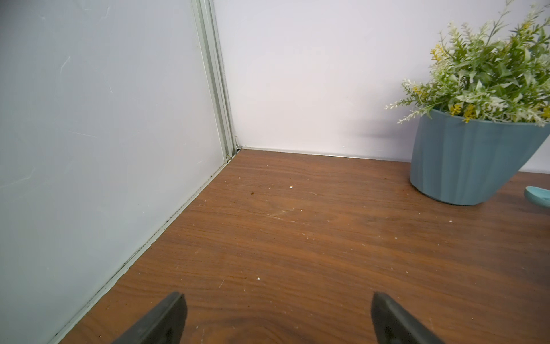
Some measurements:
**Who's closer to the camera, the spot at (191,299) or the spot at (131,242)?
(A) the spot at (191,299) (B) the spot at (131,242)**
A

**Depth of the spot at (132,289) from the viewer?
(A) 33.5 centimeters (B) 22.0 centimeters (C) 14.4 centimeters (D) 51.1 centimeters**
B

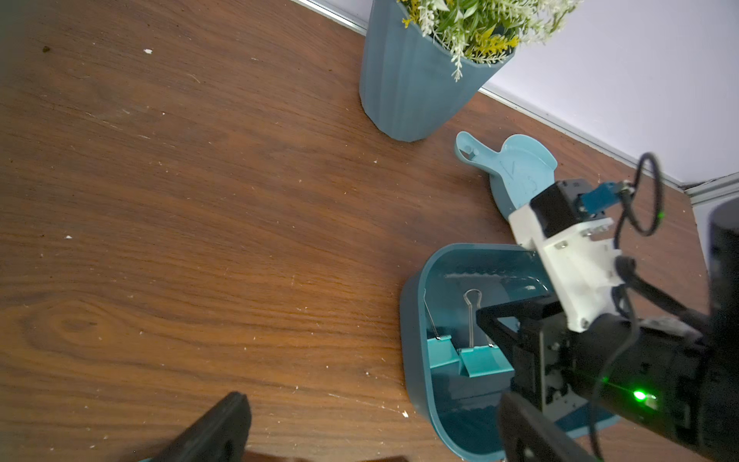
**Who's closer to the camera, the spot at (663,258) or the spot at (415,99)?
(A) the spot at (663,258) (B) the spot at (415,99)**
B

**Depth of the spot at (228,222) from the viewer?
(A) 24.0 centimeters (B) 40.5 centimeters**
A

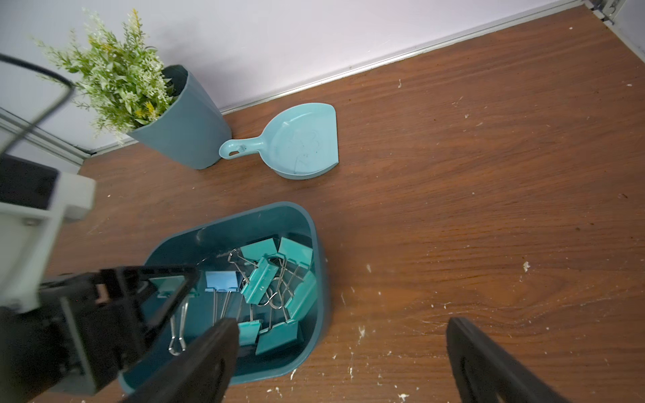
**Who's closer to the camera, the spot at (228,304) or the spot at (489,28)?
(A) the spot at (228,304) (B) the spot at (489,28)**
A

**Depth of the spot at (267,89) from the viewer?
(A) 80.0 centimeters (B) 48.8 centimeters**
B

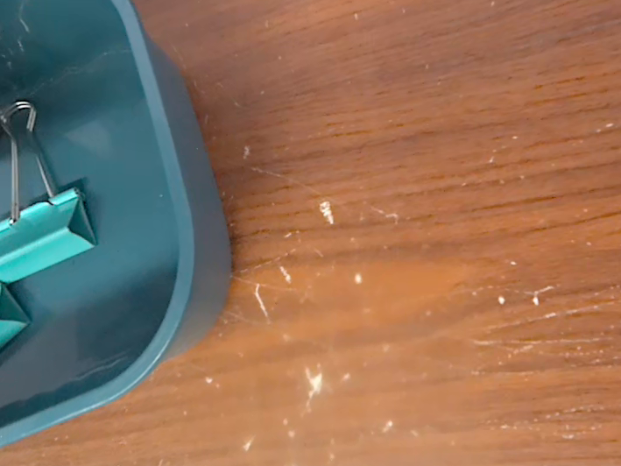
**Depth of the spot at (393,289) from the viewer?
(A) 35.6 centimeters (B) 25.3 centimeters**
B

